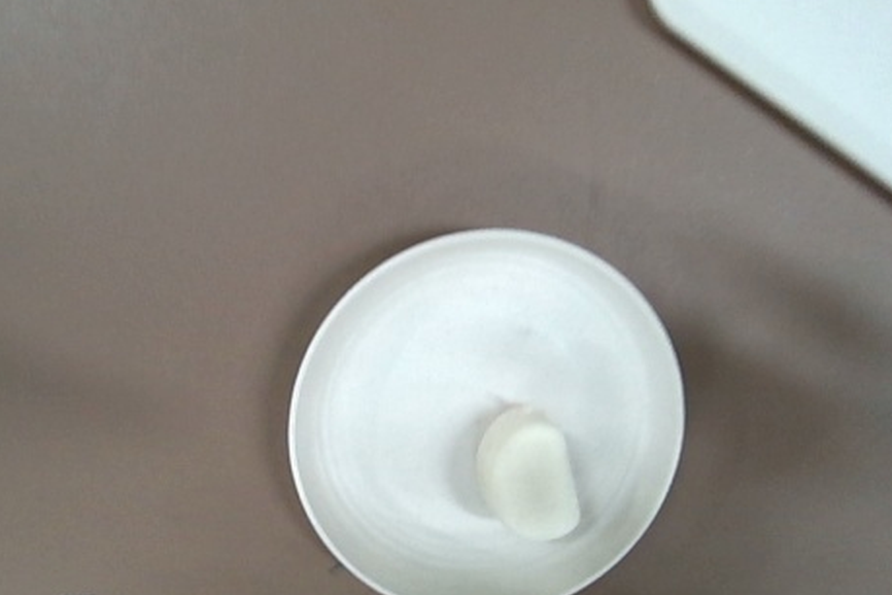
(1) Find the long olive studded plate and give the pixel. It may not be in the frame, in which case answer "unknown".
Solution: unknown
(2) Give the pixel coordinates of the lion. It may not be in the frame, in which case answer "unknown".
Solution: unknown
